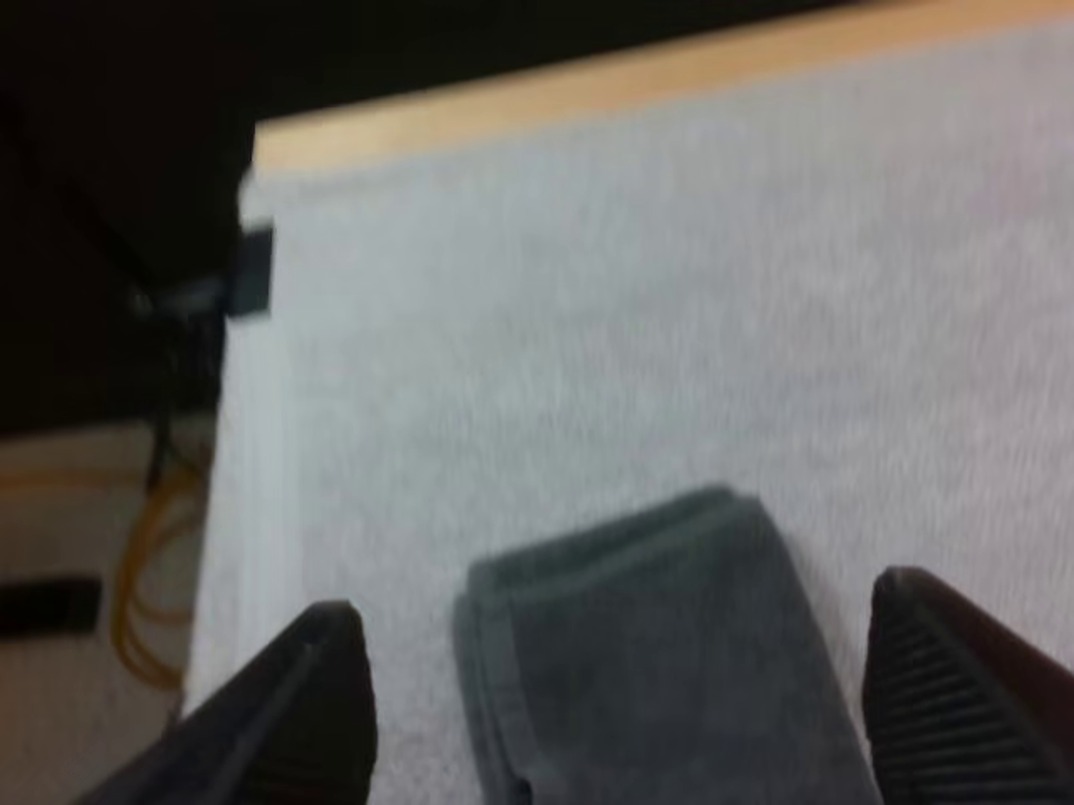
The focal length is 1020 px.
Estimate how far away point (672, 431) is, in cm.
51.8
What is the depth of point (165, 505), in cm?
133.6
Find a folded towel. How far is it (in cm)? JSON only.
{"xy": [655, 656], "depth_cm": 43.9}
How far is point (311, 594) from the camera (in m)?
0.51
